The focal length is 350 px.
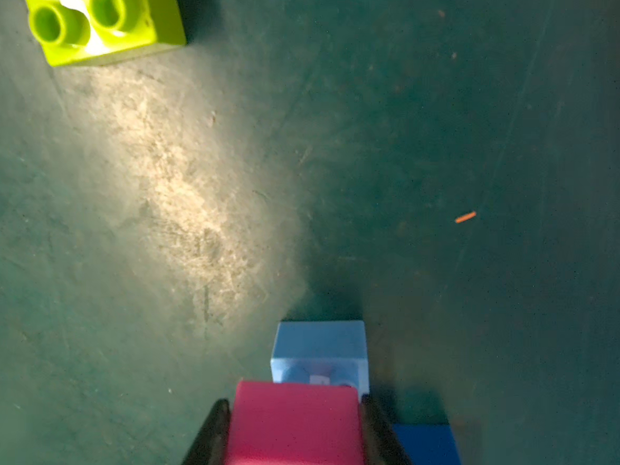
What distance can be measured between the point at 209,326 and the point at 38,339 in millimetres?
79

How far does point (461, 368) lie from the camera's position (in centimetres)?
13.6

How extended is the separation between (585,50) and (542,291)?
6.8 centimetres

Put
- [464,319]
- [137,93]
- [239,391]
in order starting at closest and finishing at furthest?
1. [239,391]
2. [137,93]
3. [464,319]

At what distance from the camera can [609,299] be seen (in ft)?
0.404

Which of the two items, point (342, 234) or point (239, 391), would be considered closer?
point (239, 391)

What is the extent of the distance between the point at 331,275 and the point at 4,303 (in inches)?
5.40

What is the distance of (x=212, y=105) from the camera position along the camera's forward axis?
0.356ft

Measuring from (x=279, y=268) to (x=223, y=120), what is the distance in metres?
0.051

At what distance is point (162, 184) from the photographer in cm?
11.8

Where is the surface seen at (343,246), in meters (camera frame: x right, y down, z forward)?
(0.011, 0.004, 0.122)

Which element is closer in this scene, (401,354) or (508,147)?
(508,147)

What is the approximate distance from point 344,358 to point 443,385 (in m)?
0.049

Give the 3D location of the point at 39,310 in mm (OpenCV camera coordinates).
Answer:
(-113, 30, 139)

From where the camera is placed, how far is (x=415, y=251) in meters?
0.121

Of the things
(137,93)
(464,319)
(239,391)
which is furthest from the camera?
(464,319)

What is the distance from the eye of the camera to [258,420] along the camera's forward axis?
0.081 metres

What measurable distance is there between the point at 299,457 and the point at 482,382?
0.091 m

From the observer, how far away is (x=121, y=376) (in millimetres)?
149

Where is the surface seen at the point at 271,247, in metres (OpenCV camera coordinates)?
(-0.014, 0.005, 0.124)

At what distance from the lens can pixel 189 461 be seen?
0.220 feet

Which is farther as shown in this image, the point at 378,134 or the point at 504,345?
the point at 504,345

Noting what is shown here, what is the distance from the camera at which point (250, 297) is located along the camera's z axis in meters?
0.131
